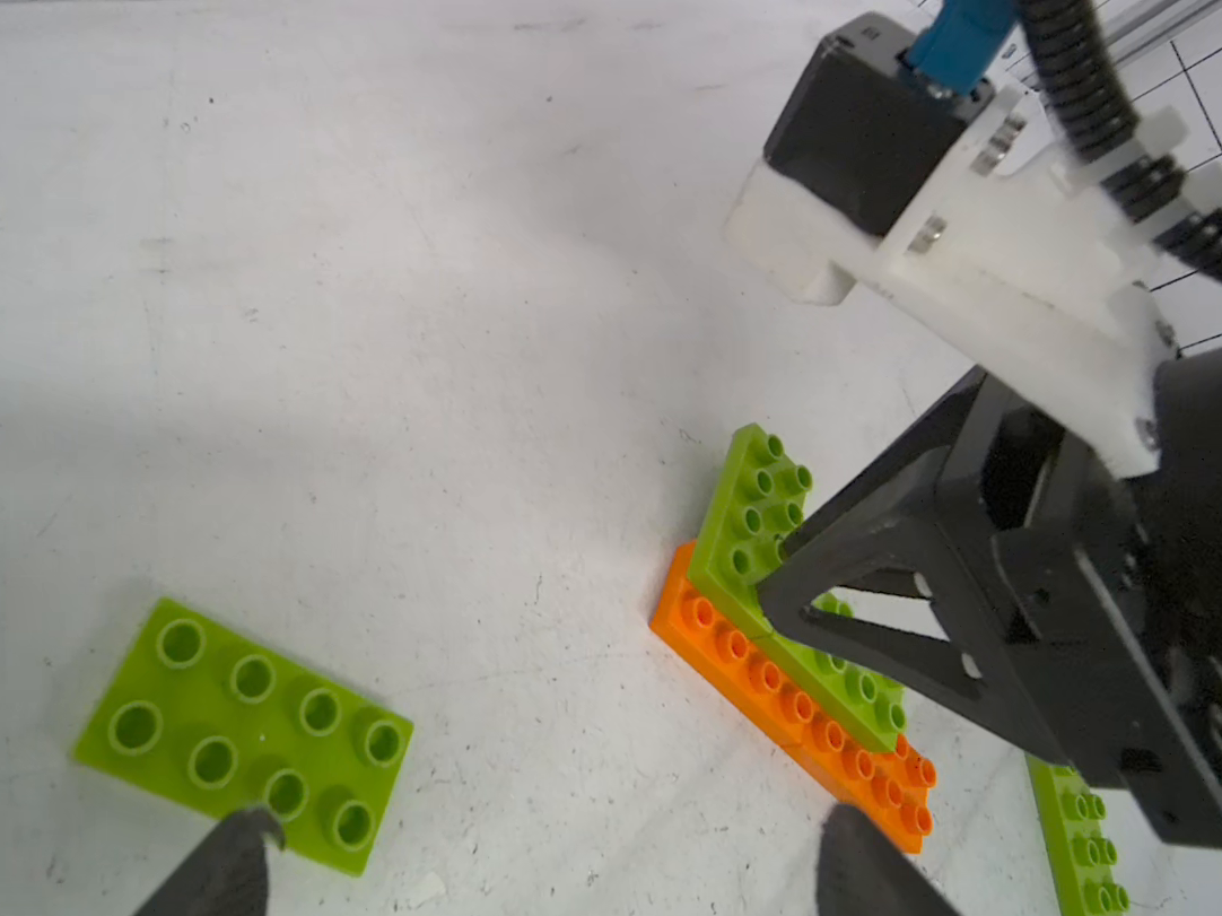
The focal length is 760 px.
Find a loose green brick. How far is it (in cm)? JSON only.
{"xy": [245, 736], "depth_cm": 15.6}
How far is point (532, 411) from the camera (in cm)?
23.9
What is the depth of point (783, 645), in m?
0.24
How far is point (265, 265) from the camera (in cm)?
20.5
